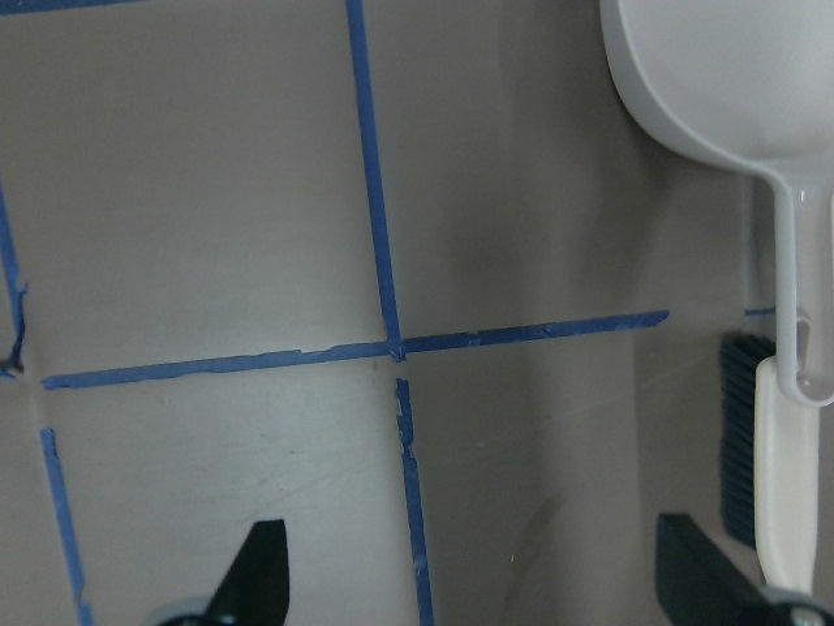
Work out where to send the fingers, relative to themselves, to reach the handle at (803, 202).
7.7 in to the right / 3.9 in up / 7.2 in forward.
